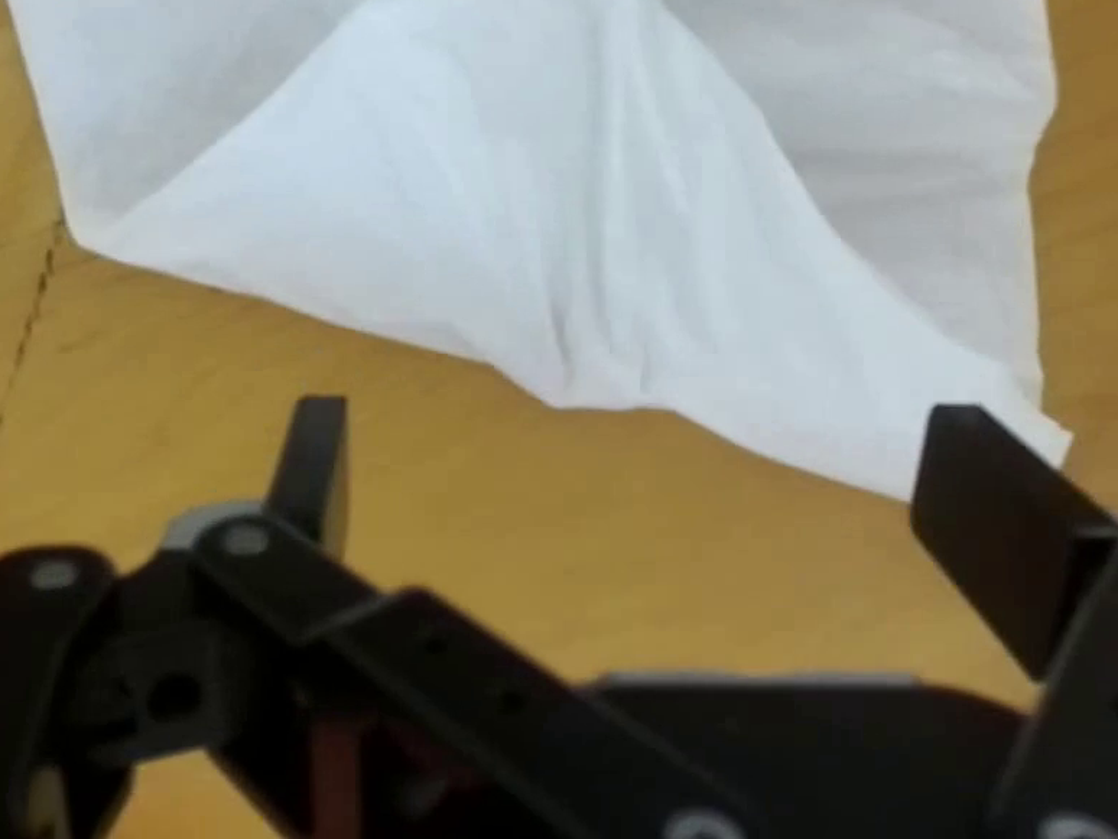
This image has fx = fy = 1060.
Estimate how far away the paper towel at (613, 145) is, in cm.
22.7
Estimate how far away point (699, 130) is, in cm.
22.3
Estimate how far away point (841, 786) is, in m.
0.08
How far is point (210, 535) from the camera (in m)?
0.12
